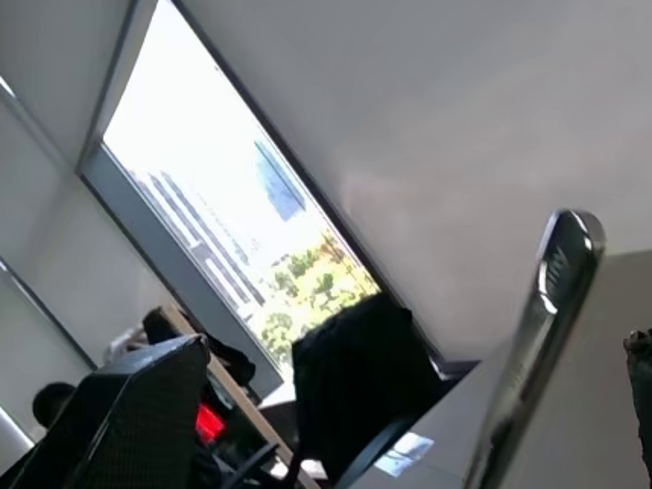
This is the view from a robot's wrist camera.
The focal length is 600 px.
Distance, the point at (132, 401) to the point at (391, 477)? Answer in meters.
About 0.696 meters, straight-line.
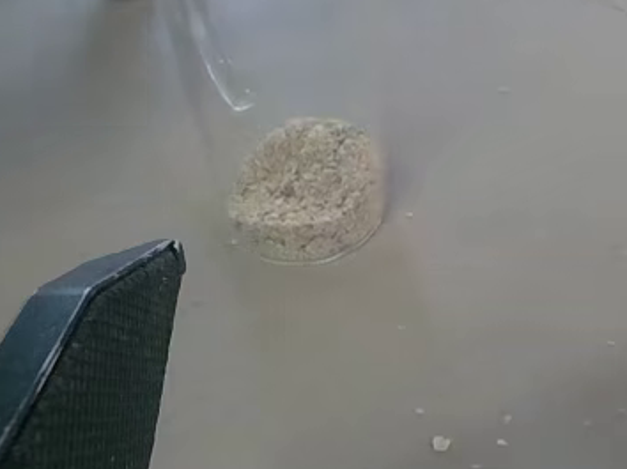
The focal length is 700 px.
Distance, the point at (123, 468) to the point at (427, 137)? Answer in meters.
About 0.225 meters, straight-line.
